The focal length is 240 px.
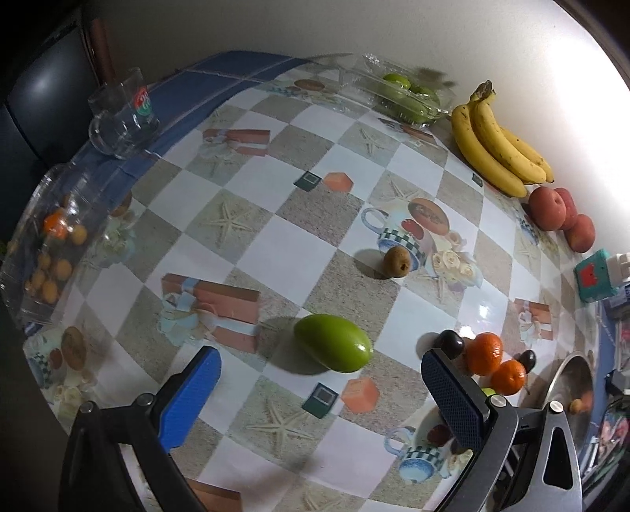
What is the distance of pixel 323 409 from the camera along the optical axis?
0.535ft

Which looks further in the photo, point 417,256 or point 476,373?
point 417,256

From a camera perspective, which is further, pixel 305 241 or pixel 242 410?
pixel 305 241

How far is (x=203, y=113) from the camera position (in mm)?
262

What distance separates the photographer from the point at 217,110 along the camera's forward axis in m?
0.258

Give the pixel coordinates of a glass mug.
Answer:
(122, 114)

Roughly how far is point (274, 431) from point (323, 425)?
3.8cm

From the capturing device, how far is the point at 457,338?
0.571ft

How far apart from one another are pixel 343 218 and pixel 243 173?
4.54 inches

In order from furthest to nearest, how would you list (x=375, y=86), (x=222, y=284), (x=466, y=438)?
(x=375, y=86)
(x=222, y=284)
(x=466, y=438)

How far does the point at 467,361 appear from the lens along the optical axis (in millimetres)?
182

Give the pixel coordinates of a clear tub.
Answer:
[51, 243]

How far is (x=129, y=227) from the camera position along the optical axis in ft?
0.635

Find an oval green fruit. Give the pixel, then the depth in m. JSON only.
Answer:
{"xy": [333, 349], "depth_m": 0.152}

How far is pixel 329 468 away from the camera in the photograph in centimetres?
14.6

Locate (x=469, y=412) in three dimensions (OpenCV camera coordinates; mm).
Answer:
(54, 48, 64)

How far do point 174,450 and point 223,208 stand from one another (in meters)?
0.223

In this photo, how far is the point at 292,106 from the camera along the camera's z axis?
0.882 ft

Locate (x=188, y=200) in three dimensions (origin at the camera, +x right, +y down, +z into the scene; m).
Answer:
(-0.132, -0.078, 0.211)

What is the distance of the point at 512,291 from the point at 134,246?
1.366 ft
